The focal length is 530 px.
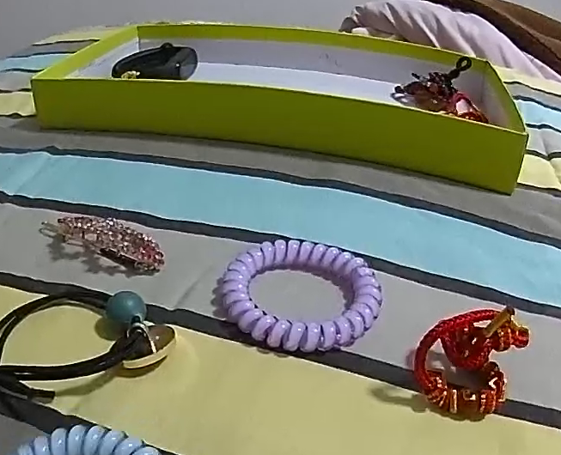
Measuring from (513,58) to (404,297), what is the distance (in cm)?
52.0

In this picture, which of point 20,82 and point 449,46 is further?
point 449,46

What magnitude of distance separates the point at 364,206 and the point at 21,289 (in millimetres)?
148

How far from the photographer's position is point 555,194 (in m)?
0.264

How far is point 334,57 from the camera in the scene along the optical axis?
0.391 metres

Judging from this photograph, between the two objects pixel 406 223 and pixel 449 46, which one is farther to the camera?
pixel 449 46

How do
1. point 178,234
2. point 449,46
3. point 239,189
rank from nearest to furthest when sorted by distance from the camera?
point 178,234 → point 239,189 → point 449,46

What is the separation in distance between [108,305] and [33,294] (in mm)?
38

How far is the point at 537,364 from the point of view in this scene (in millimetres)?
164

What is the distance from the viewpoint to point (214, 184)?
0.246 m

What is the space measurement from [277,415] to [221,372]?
0.023m

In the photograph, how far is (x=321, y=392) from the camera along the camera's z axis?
149 millimetres

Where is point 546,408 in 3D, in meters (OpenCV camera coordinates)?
(0.089, 0.051, 0.149)

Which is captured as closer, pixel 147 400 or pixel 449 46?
pixel 147 400

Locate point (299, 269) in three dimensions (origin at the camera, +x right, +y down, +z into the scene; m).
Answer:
(0.007, 0.015, 0.195)

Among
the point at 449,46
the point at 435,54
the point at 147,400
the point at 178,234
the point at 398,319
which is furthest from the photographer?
the point at 449,46

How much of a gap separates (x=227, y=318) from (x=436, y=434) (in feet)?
0.252

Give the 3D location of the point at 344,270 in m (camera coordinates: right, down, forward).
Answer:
(0.023, 0.015, 0.190)

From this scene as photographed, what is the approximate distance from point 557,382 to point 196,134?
8.40 inches

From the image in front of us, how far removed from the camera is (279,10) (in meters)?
1.370

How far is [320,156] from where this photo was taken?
0.891 ft

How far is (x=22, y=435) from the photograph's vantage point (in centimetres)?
12.6

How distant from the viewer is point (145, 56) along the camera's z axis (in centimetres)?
38.2
